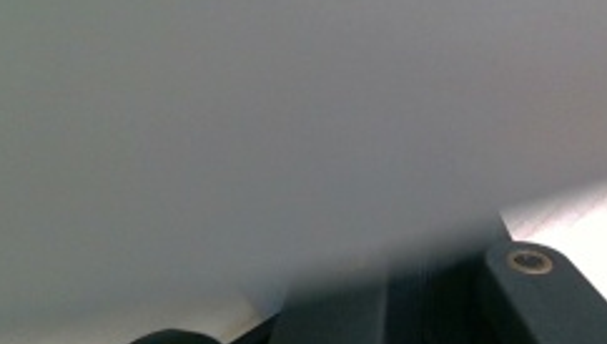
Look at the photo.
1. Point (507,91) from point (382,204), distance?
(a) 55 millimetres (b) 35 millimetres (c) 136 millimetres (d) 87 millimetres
a
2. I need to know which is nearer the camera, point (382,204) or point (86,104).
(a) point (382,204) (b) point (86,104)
a
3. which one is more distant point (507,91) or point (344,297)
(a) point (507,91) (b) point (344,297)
a
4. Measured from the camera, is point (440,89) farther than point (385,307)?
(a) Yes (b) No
a
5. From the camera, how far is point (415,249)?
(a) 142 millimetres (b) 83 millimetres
b
